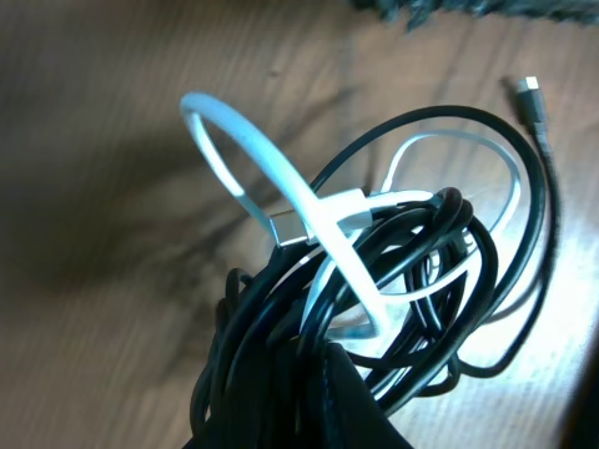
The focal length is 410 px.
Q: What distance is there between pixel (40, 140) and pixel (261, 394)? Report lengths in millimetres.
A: About 200 mm.
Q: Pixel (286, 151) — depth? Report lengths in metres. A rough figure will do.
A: About 0.21 m.
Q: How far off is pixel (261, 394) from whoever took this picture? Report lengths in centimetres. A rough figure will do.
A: About 7 cm.
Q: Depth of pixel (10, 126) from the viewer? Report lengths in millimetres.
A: About 205 mm.
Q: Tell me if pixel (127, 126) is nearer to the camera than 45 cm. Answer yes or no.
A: Yes.
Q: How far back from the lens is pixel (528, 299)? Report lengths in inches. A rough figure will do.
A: About 9 in.
